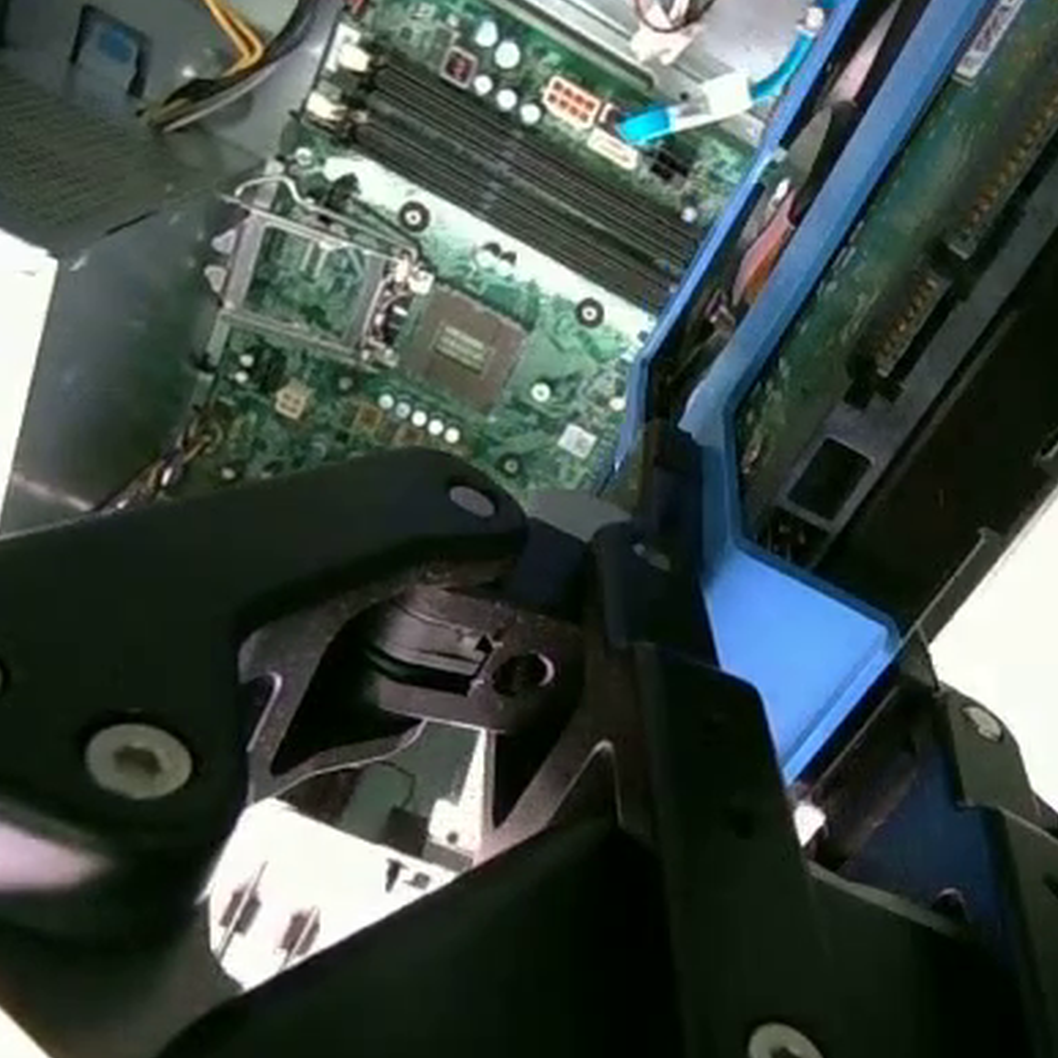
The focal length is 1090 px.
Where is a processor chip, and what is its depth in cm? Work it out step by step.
Pixel: (463, 354)
Opposite edges: (417, 325), (509, 374)
Span in the image = sqrt((509 - 417)**2 + (374 - 325)**2) = 104 px
Real span ~ 4.0 cm
Distance = focal length * real span / span in the image = 1090 * 4.0 / 104 = 41.9 cm
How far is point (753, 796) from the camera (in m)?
0.086
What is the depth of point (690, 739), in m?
0.088
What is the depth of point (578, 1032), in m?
0.069
